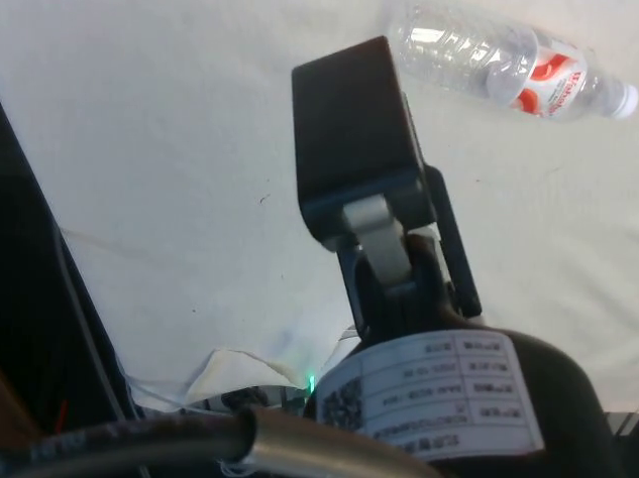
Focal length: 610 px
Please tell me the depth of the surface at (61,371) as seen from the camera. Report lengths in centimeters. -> 117.2 centimeters or so.
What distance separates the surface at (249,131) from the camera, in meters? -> Close to 0.595 meters.
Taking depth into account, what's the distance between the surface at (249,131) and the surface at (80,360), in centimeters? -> 79.4 centimeters or so.
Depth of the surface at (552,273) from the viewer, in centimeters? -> About 74.8 centimeters.
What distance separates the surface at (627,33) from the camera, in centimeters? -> Looks like 53.3 centimeters.
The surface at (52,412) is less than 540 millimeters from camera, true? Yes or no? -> No.
